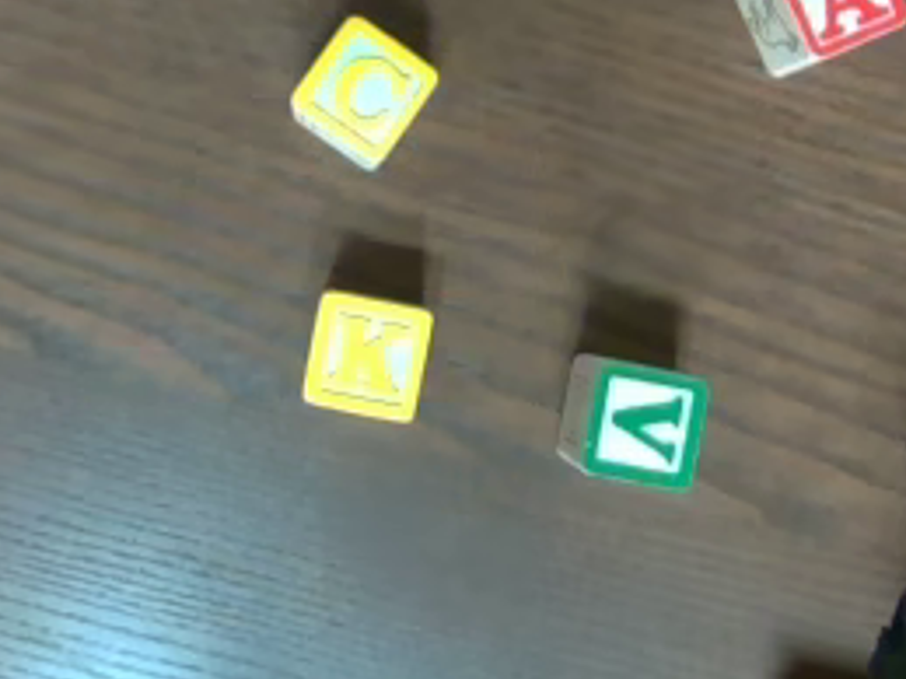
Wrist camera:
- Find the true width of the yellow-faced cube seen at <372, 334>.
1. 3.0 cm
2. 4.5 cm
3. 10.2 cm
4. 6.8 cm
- 1.
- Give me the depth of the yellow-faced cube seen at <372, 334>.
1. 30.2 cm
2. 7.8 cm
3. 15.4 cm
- 1.
